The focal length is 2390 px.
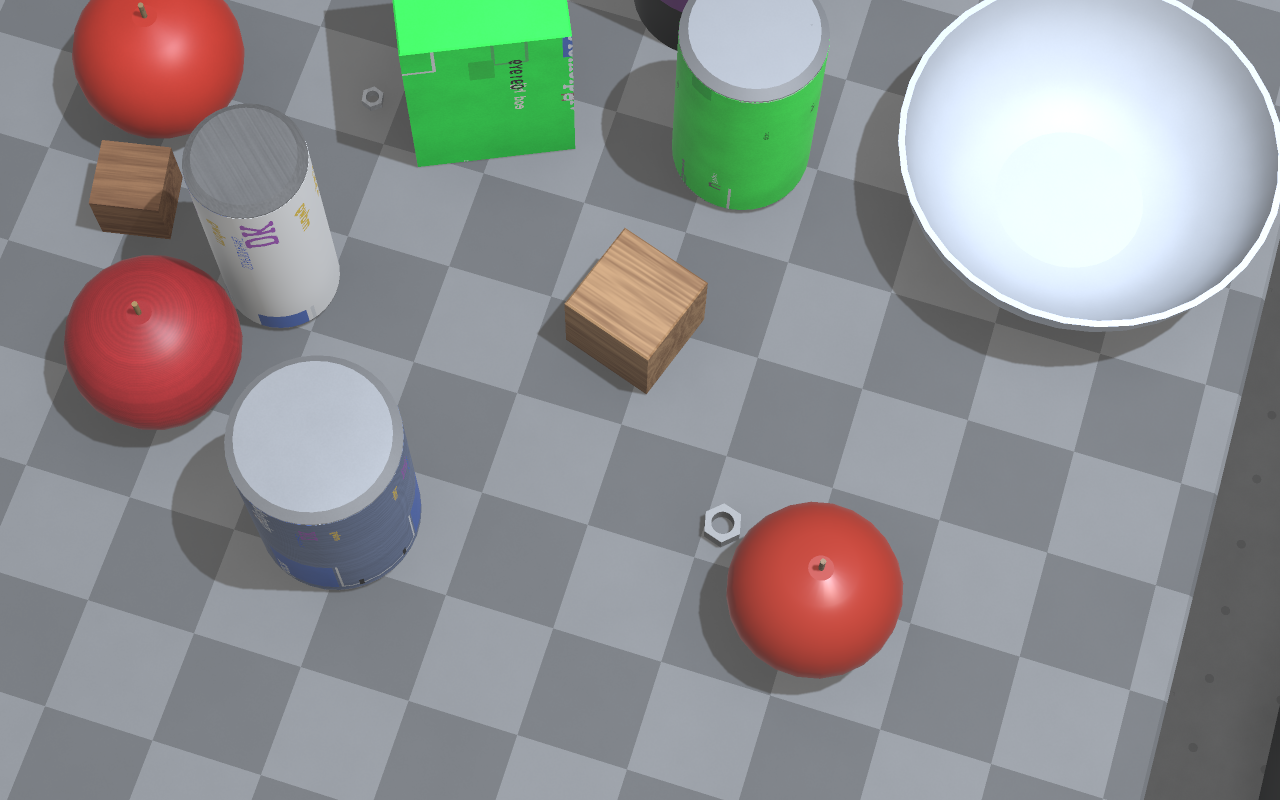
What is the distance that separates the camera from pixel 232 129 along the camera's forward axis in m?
1.004

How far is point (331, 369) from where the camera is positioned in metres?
0.994

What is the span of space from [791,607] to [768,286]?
0.610 ft

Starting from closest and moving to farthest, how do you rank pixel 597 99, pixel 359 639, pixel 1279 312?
pixel 359 639, pixel 597 99, pixel 1279 312

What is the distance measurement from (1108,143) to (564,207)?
0.866 ft

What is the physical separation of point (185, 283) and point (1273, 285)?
1084 mm

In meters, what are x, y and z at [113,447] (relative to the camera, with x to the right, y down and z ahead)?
(-0.242, 0.022, 1.097)

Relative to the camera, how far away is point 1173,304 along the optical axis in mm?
1089

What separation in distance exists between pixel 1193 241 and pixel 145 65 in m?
0.492

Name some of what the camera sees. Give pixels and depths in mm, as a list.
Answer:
- cube [136,189]: 1105 mm
- bowl [1090,158]: 1148 mm

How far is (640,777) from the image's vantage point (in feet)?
3.440

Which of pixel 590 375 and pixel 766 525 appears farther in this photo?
pixel 590 375

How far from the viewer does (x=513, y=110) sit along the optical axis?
43.43 inches

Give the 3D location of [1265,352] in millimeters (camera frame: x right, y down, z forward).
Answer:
(488, -37, 1862)

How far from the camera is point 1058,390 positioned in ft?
3.649

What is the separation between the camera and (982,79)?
3.742 feet

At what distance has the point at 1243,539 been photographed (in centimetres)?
181.0

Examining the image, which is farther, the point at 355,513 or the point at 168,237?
the point at 168,237
